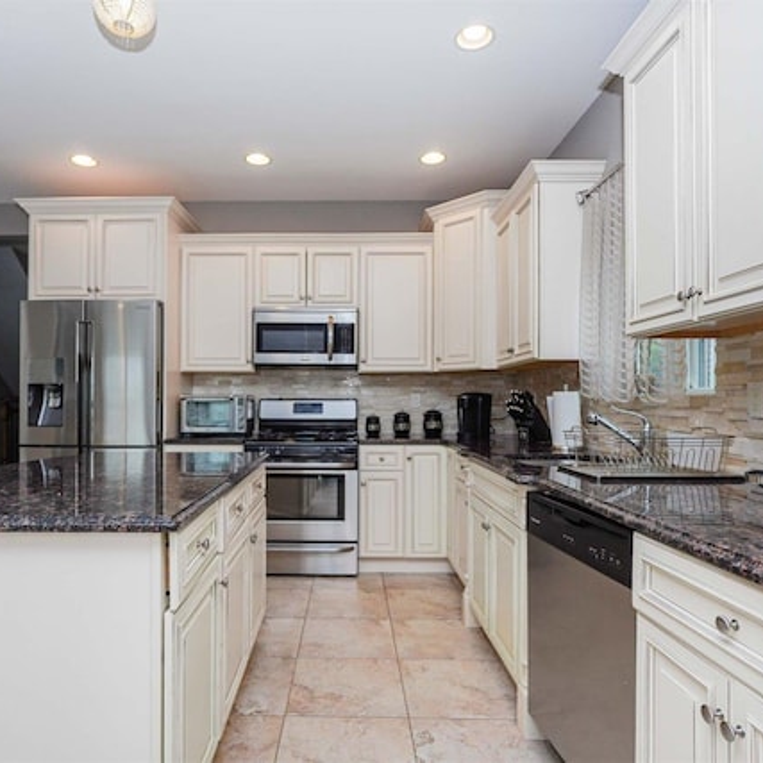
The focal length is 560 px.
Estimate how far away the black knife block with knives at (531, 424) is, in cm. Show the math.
Endpoints: (511, 390), (547, 451)
Actual span ≈ 39.3 cm
Span in the image = sqrt((547 - 511)^2 + (451 - 390)^2) = 71 px
Distance from the camera = focal length * actual span / span in the image = 560 * 39.3 / 71 = 310.0 cm
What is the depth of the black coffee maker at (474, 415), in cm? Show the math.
Endpoints: (474, 391), (474, 445)
Actual span ≈ 35.4 cm
Span in the image = 445 - 391 = 54 px
Distance from the camera = focal length * actual span / span in the image = 560 * 35.4 / 54 = 367.1 cm
